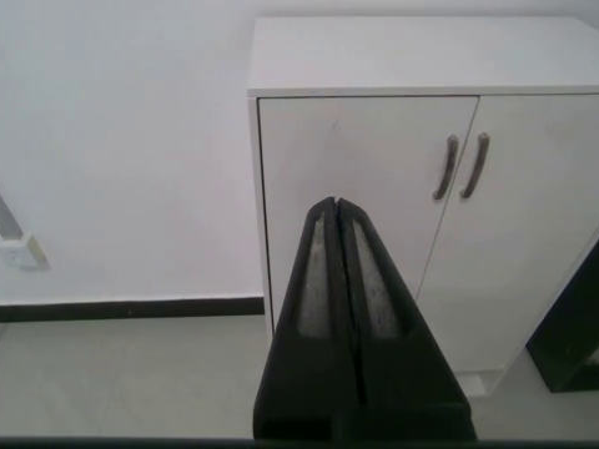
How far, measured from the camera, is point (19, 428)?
2.981 ft

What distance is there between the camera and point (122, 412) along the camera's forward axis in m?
0.960

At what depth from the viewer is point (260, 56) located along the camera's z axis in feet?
1.619

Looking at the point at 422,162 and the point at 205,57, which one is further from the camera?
the point at 205,57

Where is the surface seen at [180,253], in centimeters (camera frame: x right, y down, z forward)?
(-29.0, 7.1, 99.4)

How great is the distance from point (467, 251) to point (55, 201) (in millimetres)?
821

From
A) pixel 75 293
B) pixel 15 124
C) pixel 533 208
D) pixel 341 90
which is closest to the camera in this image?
pixel 341 90

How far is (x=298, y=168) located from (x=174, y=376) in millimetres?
760

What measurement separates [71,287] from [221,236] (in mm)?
438

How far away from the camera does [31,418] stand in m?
0.952

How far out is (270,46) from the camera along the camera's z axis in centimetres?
52.3

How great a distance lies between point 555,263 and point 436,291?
0.194 metres

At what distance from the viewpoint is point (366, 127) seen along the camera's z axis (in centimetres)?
47.0

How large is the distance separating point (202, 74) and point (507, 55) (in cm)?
47.3

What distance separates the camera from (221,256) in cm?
100.5

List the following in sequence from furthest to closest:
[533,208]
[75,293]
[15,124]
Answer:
1. [75,293]
2. [15,124]
3. [533,208]

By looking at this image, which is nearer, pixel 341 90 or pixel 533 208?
pixel 341 90

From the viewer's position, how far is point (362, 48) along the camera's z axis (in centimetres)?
52.4

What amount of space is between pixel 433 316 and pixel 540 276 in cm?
19.0

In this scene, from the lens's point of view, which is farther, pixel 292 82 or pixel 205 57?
pixel 205 57

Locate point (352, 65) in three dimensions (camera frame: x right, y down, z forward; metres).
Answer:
(0.062, -0.187, 0.479)

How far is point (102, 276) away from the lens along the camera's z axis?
1.035m

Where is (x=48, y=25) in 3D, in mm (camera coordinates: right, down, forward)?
(-397, -314, 646)
